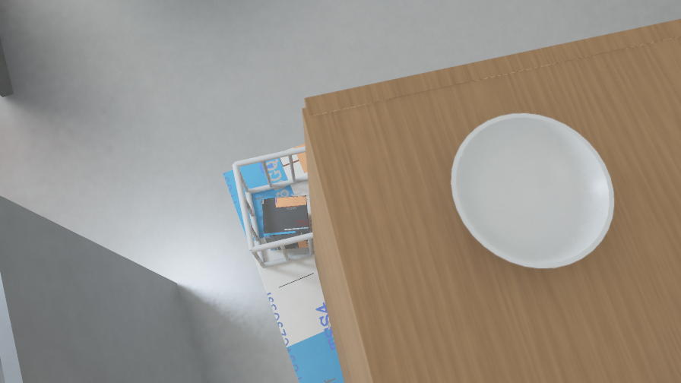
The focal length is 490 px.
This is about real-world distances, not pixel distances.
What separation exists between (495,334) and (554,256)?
0.194 ft

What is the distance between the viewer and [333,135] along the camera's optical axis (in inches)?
13.20

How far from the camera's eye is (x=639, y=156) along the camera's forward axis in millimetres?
338

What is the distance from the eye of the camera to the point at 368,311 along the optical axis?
0.980 feet

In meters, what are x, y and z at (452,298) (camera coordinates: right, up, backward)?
(0.069, -0.066, -0.303)

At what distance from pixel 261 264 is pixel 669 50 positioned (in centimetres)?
66.1

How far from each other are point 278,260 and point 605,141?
640 millimetres

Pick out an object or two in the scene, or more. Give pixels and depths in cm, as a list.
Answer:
- bowl (532, 191): 32.3 cm
- box (285, 219): 80.2 cm

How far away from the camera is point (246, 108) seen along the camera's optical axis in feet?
5.98

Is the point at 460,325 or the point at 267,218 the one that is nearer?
the point at 460,325

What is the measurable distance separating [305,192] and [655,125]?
26.05 inches

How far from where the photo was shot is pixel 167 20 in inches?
76.10

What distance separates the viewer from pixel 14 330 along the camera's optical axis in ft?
2.09

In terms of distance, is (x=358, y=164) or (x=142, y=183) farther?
(x=142, y=183)

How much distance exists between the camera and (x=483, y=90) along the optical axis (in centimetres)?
35.0

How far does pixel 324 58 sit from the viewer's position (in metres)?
1.90

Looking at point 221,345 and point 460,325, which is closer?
point 460,325

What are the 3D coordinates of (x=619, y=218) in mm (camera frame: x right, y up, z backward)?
(184, -18, -323)
